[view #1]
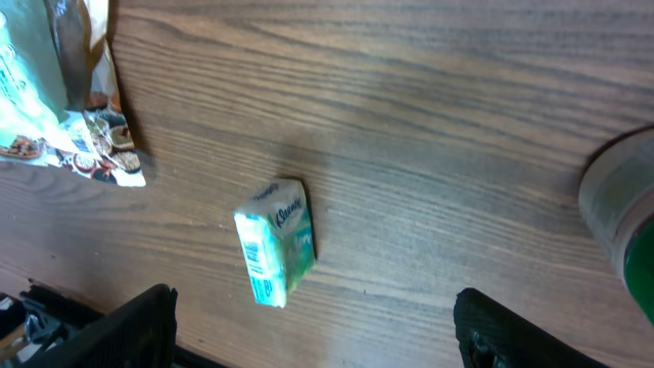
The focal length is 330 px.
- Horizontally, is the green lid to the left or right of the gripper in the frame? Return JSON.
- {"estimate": "right"}
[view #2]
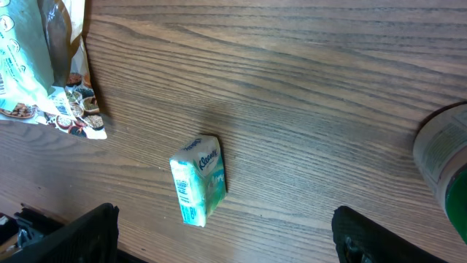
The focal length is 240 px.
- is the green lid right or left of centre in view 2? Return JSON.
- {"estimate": "right"}
